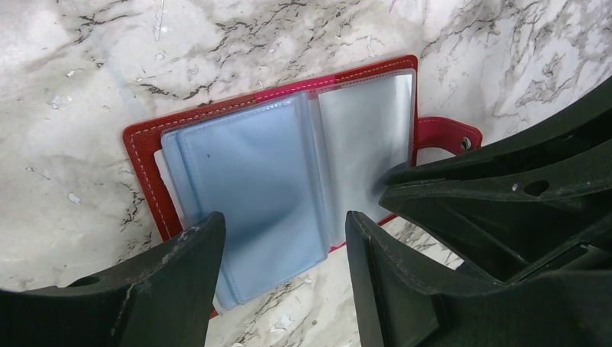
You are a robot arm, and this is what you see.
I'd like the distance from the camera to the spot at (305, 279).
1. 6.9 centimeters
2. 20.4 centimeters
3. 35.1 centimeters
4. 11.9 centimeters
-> 2.
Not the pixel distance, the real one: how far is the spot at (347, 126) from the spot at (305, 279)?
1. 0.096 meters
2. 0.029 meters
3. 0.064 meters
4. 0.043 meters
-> 1.
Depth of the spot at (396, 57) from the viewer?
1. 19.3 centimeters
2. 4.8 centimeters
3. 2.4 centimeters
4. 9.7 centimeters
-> 1.
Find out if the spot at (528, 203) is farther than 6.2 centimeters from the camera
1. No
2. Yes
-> 2.
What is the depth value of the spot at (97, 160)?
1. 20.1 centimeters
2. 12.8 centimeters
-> 2.
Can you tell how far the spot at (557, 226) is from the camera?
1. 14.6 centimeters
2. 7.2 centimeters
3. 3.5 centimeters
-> 1.
